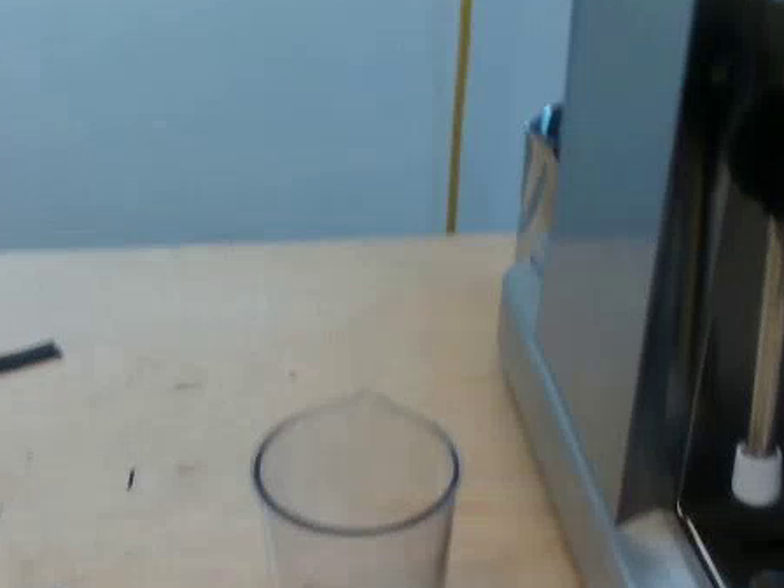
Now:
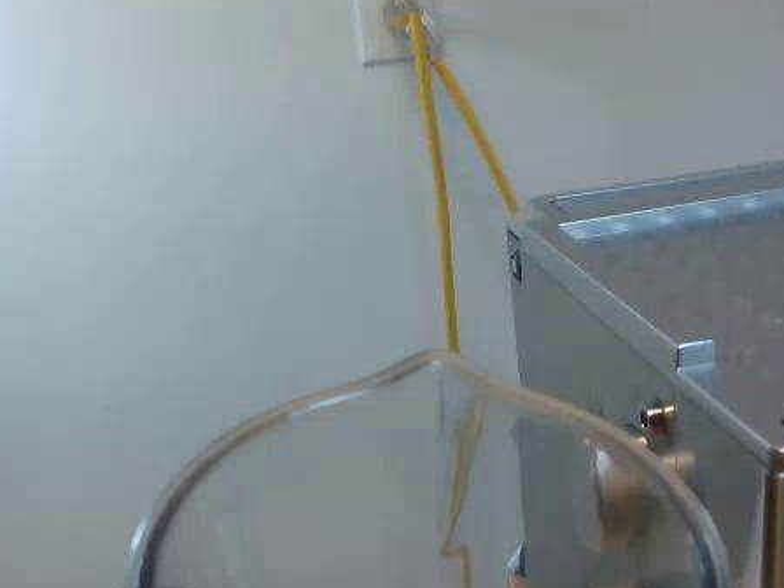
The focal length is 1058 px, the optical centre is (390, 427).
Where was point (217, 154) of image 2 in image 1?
out of view
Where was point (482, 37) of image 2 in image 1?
out of view
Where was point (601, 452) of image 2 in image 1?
moved
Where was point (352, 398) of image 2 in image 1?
moved
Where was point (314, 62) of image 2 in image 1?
out of view
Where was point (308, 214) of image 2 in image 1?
out of view
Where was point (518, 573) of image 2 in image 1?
moved
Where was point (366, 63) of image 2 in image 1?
out of view
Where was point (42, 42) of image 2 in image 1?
out of view
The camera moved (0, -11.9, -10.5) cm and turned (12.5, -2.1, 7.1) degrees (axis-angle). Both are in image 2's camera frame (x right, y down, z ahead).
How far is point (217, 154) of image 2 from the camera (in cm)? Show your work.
Same point in image 1: out of view, so can't triangulate
Estimated depth ≈ 108.3 cm
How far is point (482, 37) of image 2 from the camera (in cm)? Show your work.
Same point in image 1: out of view, so can't triangulate
Estimated depth ≈ 107.8 cm
